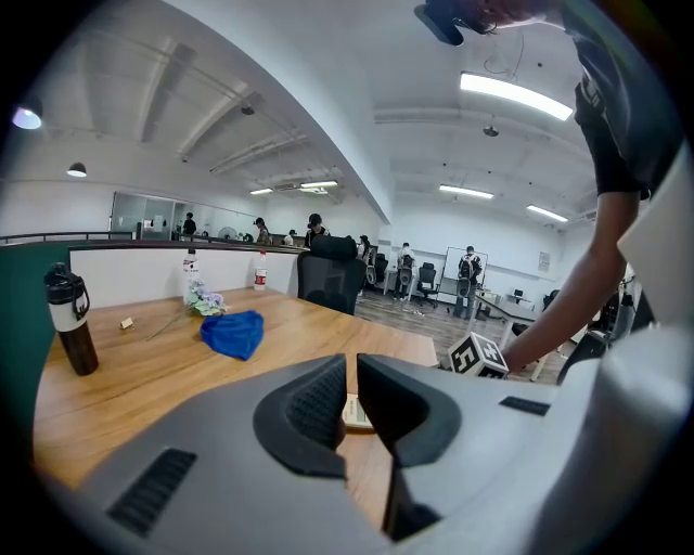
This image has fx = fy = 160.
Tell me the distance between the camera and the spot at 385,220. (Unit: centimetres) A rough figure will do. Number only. 428
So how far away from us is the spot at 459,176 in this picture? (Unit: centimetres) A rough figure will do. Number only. 310
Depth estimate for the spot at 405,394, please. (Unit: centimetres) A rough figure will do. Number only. 6
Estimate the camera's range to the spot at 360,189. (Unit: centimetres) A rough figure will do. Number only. 257
